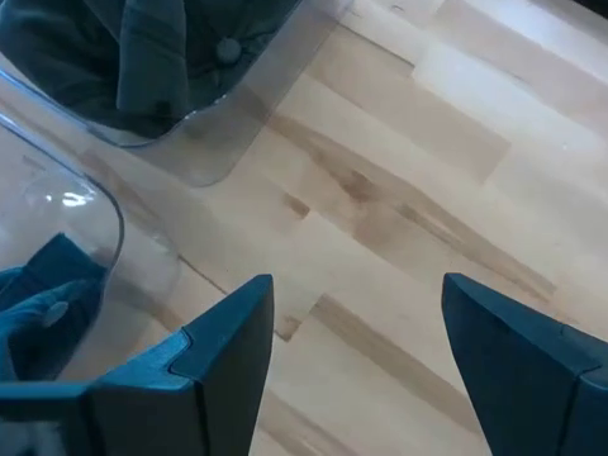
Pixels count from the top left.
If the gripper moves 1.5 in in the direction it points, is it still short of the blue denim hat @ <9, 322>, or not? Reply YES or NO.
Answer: YES
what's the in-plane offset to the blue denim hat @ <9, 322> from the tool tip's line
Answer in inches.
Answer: 7 in to the left; 2 in down
